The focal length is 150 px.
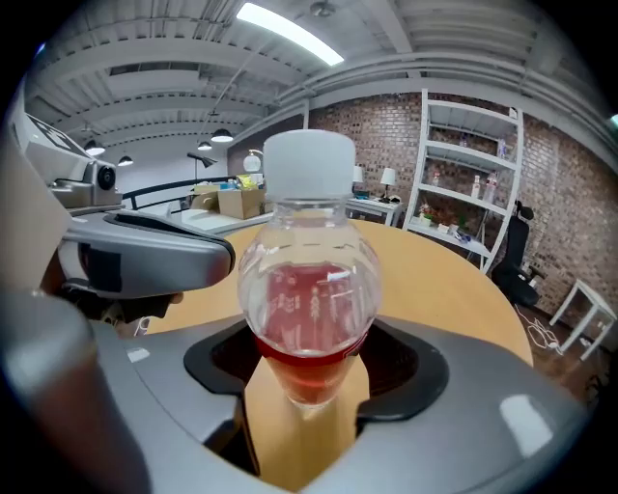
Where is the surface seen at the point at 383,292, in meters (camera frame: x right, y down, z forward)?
(0.172, 0.118, 0.313)

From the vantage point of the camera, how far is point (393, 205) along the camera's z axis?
1.43 metres

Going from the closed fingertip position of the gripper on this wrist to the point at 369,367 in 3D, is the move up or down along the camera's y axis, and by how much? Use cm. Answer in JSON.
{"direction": "down", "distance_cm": 2.7}

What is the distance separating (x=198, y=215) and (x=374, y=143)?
2399 millimetres

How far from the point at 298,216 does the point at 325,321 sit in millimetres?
51

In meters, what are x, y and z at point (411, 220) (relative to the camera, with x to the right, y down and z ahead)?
(1.166, -0.263, 1.478)

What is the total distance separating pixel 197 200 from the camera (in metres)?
0.65

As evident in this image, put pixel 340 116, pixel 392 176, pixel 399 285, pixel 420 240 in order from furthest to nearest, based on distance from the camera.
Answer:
pixel 340 116, pixel 392 176, pixel 420 240, pixel 399 285

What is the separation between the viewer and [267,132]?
3374 mm

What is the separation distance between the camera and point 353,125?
1.95 m

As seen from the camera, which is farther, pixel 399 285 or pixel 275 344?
pixel 399 285

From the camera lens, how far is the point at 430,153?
1320 millimetres

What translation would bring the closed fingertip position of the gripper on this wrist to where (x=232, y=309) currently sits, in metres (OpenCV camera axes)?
(-0.148, 0.077, 0.142)

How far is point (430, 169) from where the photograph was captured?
144.9 centimetres

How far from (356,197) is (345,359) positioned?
174.4cm

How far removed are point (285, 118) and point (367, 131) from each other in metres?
2.18

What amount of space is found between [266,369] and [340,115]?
3104mm

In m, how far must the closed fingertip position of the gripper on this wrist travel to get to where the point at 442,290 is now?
0.42

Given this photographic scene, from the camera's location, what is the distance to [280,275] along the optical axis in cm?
6.4

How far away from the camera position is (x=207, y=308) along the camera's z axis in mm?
240

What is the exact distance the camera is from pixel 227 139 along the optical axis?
2808mm

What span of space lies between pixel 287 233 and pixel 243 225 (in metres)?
0.68

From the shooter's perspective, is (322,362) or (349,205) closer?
(322,362)

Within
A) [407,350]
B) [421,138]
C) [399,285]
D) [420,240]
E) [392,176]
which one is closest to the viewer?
[407,350]

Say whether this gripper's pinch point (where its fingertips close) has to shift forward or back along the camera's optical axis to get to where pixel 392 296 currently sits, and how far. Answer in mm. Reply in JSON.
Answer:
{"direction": "forward", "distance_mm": 193}

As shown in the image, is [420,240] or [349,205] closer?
[420,240]

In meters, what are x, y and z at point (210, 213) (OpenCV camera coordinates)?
(-0.610, -0.177, 0.760)
